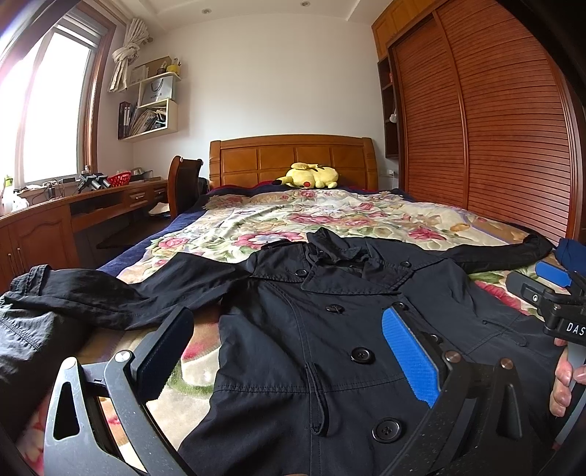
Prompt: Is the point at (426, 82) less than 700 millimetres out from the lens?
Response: No

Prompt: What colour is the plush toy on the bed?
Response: The plush toy is yellow.

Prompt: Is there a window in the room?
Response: Yes, there is a window on the left.

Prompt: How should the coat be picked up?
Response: Gently, by the collar or shoulders.

